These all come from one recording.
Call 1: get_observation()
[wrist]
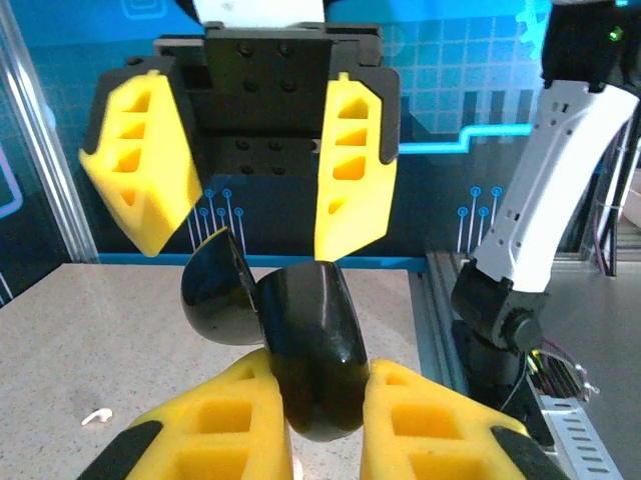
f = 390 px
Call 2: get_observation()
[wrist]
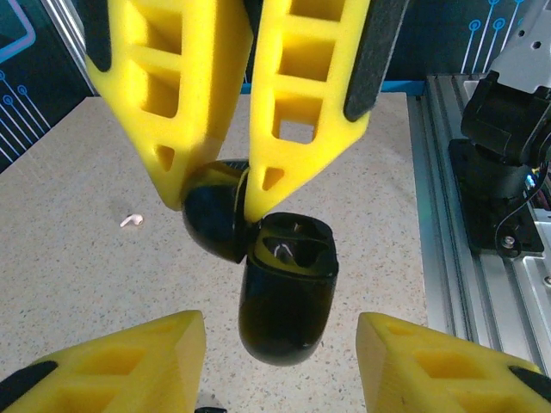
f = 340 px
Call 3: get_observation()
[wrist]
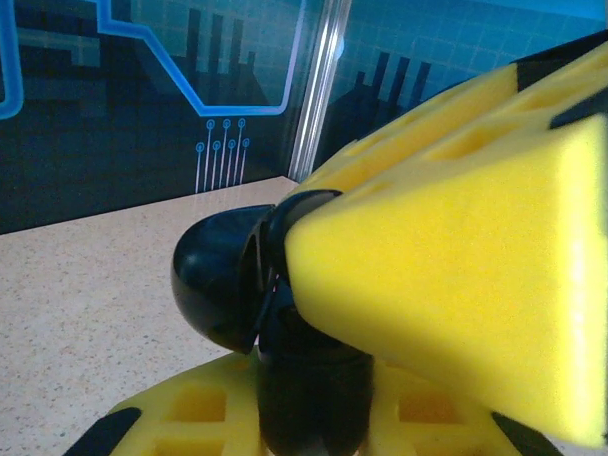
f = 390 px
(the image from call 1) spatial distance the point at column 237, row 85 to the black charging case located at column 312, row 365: 13 centimetres
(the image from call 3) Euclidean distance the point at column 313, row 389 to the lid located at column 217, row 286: 2 centimetres
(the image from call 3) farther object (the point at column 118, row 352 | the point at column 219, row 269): the point at column 118, row 352
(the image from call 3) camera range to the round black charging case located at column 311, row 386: 6 centimetres
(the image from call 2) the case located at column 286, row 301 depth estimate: 6 centimetres
